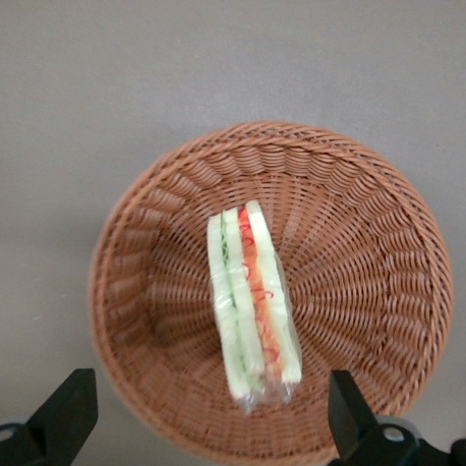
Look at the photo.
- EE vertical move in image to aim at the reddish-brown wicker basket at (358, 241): up
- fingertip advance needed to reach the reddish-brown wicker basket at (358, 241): 19 cm
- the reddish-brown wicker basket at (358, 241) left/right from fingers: 11 cm right
